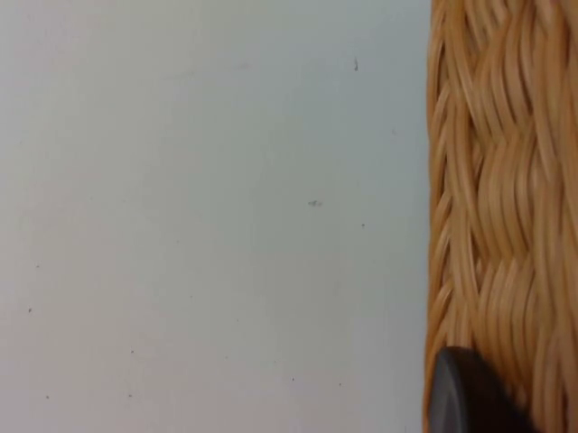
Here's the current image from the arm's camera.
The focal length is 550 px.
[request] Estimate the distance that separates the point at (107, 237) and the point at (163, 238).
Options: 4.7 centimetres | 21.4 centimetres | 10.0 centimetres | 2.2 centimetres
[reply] 2.2 centimetres
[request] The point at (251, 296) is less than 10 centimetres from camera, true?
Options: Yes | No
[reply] No
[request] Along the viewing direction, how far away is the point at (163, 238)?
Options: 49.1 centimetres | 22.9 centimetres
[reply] 22.9 centimetres
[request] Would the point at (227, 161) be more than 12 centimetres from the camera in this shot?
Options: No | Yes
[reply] Yes
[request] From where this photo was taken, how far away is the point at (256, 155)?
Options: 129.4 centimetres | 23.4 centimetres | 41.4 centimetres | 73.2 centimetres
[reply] 23.4 centimetres
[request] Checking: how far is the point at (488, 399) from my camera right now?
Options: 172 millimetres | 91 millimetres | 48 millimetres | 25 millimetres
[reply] 91 millimetres
